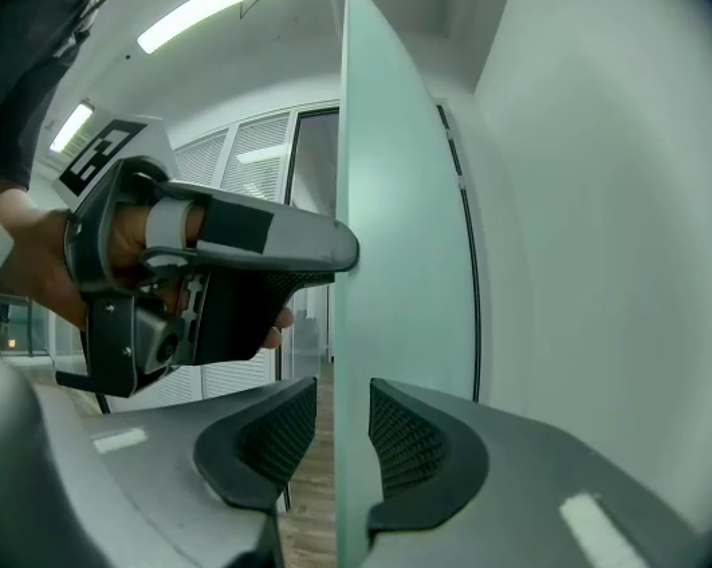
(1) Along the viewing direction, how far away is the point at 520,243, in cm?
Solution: Approximately 68.6 cm.
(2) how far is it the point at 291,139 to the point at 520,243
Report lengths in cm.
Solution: The distance is about 115.8 cm.
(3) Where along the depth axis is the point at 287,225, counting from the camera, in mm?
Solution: Close to 93 mm.
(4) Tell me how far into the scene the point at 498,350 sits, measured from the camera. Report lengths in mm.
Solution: Roughly 641 mm from the viewpoint.
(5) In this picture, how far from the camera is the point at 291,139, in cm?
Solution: Approximately 88.2 cm.
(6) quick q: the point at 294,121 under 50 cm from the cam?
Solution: no
